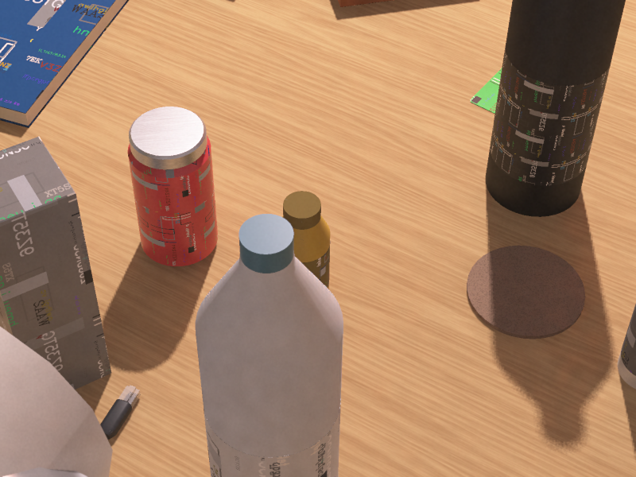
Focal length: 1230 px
[request] How far from the camera would you say the coaster at pixel 525,292 is?
[reply] Maybe 1042 mm.
[request] Which of the bottle at pixel 270,362 and point 492,149 is at the greater distance from the camera?
[reply] Farther: point 492,149
[request] What distance is the box at pixel 48,266 from the camera at?
[reply] Its depth is about 865 mm.
[request] From the camera's point of view, is the jar at pixel 173,185 or point 67,47 farther away?
[reply] It would be point 67,47.
[request] does the camera sit more than 300 mm from point 214,409
[reply] yep
[request] Camera-to-point 516,194 range?
[reply] Depth: 1093 mm.
[request] Range to point 463,316?
[reply] Point 463,316 sits about 1028 mm away.
